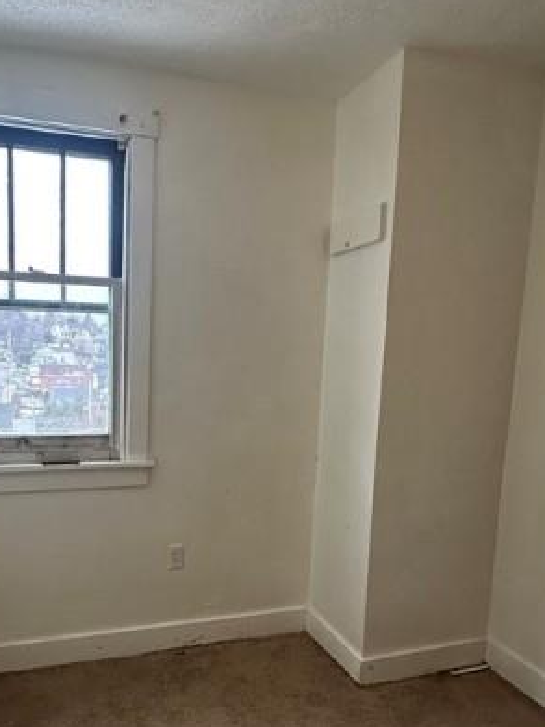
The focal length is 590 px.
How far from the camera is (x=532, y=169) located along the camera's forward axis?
8.37 feet

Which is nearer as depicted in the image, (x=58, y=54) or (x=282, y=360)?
(x=58, y=54)

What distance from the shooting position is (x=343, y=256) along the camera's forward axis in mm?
2655

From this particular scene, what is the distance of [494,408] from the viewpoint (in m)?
2.56

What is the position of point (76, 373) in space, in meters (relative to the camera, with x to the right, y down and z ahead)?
(-0.83, 0.05, 2.40)

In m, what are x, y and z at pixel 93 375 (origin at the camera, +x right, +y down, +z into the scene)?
(-0.77, 0.06, 2.43)

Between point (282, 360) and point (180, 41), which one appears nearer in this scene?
point (180, 41)

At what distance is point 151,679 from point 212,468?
92cm

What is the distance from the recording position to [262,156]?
2.63 m

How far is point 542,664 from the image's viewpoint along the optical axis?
2342 millimetres

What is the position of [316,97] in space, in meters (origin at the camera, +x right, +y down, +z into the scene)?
(0.17, -1.13, 2.71)

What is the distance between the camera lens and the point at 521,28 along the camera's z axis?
2.19m

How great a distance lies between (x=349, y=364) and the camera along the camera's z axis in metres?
2.57

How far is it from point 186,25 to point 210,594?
2261 mm

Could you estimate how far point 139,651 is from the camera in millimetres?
2434

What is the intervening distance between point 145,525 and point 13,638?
0.71 m

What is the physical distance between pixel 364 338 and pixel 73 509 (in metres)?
1.40

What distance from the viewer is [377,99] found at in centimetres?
247

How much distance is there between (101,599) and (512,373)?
2.00 m

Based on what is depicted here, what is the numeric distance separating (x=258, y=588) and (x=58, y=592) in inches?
36.4
